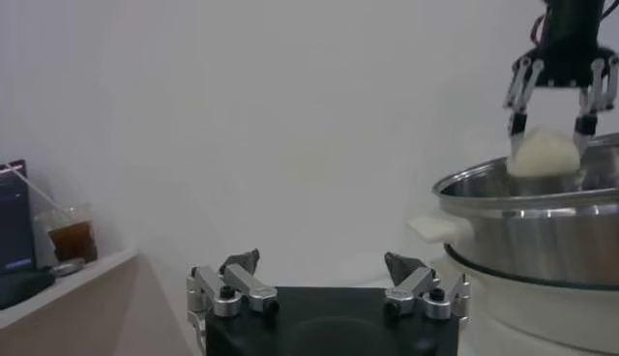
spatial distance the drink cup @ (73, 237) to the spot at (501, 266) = 0.754 metres
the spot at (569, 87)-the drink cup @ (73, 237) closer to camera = The spot at (569, 87)
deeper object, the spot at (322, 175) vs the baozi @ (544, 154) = The spot at (322, 175)
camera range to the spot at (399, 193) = 0.669 metres
